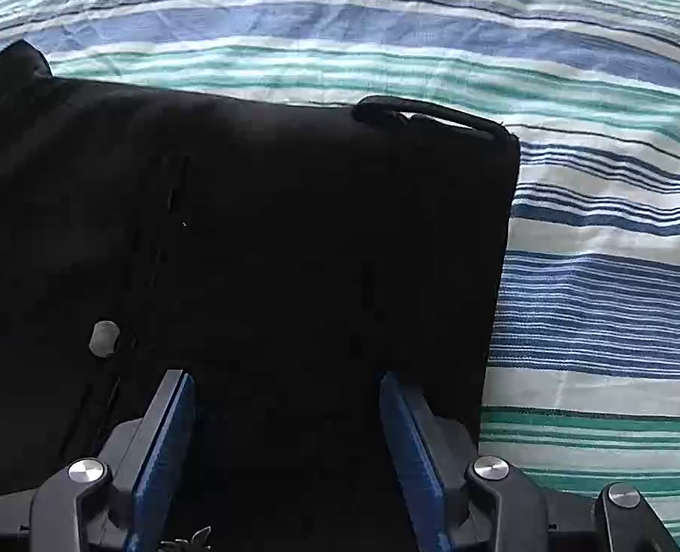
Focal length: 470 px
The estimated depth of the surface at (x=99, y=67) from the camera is 26.9 cm.
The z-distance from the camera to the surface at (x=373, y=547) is 11.7 cm.
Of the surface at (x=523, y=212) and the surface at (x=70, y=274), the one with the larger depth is the surface at (x=523, y=212).
